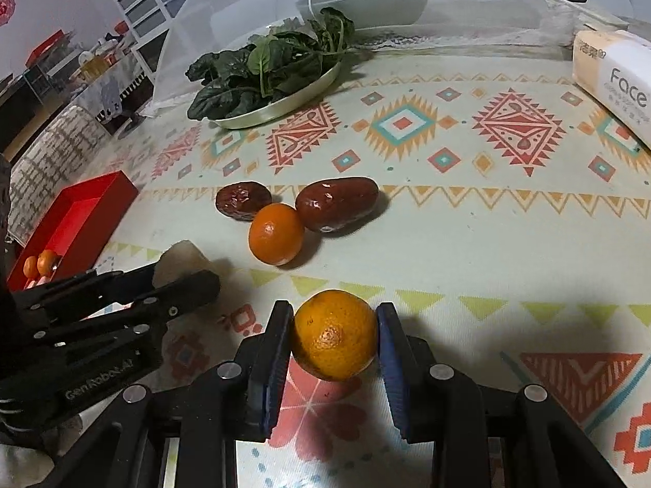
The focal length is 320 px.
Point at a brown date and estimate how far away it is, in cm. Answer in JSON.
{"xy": [328, 205], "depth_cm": 16.9}
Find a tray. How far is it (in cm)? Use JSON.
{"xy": [63, 226], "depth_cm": 37.2}
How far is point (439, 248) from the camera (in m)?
0.159
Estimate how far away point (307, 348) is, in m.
0.100
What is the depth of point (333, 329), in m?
0.100
